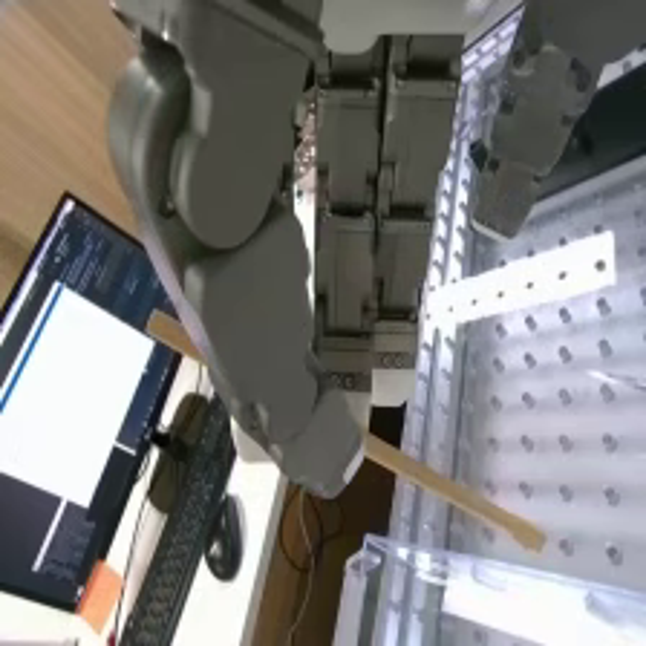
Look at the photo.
### How far does the spot at (431, 344) lie from the point of view of this shot?
389 mm.

### Length of the straight line joining the spot at (246, 474) and the spot at (1, 240)?
2206 mm.

### Is the spot at (1, 240) further away from the camera than the spot at (246, 474)? Answer yes or no.
Yes.

